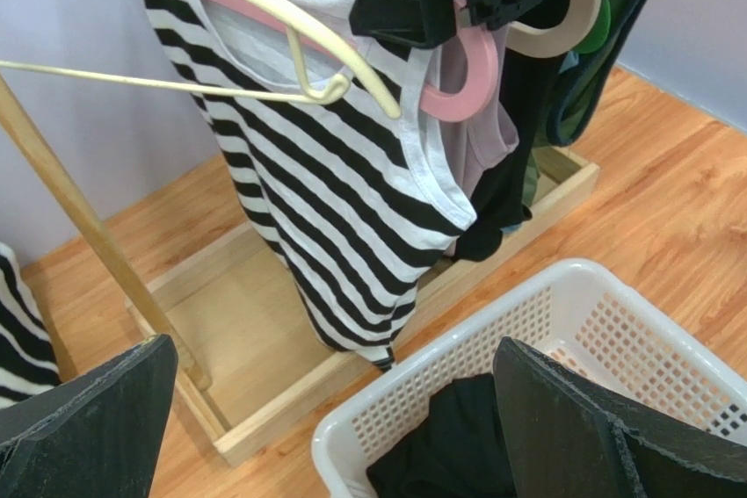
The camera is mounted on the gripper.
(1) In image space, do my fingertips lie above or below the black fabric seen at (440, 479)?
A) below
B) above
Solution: B
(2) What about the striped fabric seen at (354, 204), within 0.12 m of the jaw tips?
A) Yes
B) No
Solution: B
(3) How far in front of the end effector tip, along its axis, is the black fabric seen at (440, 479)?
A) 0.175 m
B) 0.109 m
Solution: B
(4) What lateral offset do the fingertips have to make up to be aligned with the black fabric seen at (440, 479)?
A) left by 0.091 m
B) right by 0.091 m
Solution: B
